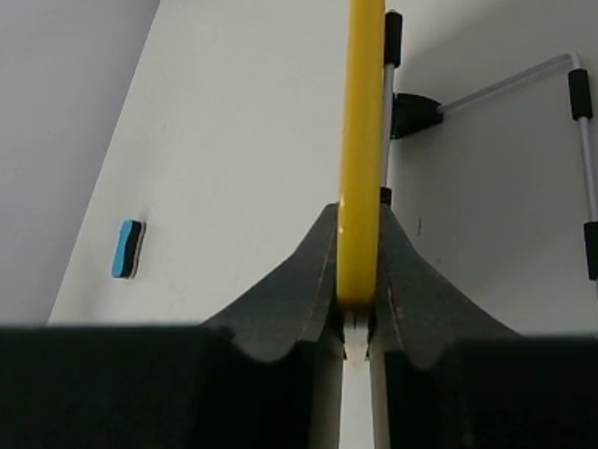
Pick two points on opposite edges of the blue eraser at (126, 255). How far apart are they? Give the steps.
Actual span ≈ 7.0 cm
Edge pixels: (122, 277), (134, 221)
Span in the image = sqrt((134 - 122)^2 + (277 - 221)^2) = 57 px
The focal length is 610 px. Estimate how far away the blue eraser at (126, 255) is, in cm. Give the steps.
Depth = focal length * actual span / span in the image = 610 * 7.0 / 57 = 74.9 cm
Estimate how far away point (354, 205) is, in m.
0.090
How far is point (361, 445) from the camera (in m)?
0.363
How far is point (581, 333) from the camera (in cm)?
27.6
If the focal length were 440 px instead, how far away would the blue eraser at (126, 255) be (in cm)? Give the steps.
Depth = focal length * actual span / span in the image = 440 * 7.0 / 57 = 54.0 cm
